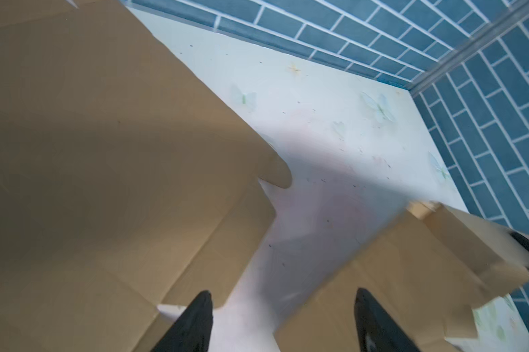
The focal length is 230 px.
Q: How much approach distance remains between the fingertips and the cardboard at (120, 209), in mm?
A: 110 mm.
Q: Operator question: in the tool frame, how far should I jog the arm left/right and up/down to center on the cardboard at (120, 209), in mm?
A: 145 mm to the left, 36 mm down.
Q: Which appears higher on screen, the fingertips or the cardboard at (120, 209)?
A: The cardboard at (120, 209).
